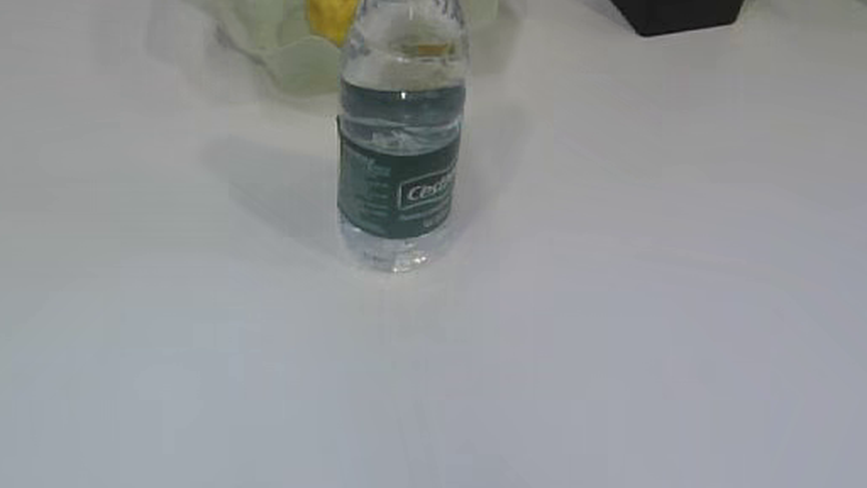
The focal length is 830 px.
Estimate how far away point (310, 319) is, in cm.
42.8
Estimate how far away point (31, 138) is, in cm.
52.0
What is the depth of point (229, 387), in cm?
40.3
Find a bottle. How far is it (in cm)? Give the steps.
Pixel: (407, 46)
Endpoints: (341, 115), (461, 121)
Span in the image = sqrt((461 - 341)^2 + (121 - 115)^2) = 120 px
True span: about 5.5 cm
Distance = focal length * true span / span in the image = 830 * 5.5 / 120 = 38.0 cm
